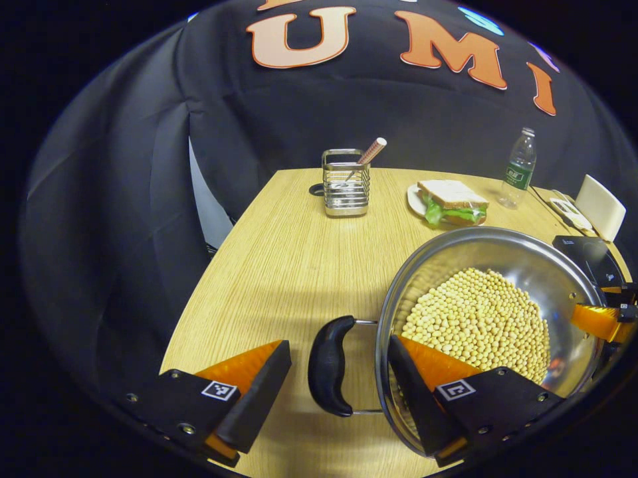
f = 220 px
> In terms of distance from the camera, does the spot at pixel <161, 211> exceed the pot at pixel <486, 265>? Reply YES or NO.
YES.
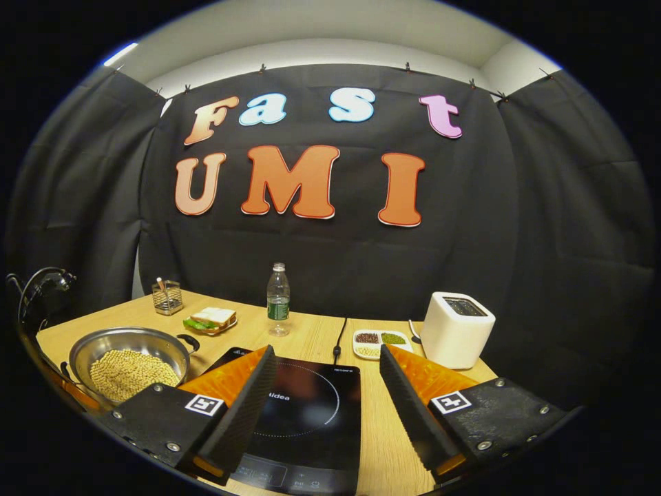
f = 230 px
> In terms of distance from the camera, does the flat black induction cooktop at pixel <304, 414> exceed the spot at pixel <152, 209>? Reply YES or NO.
NO.
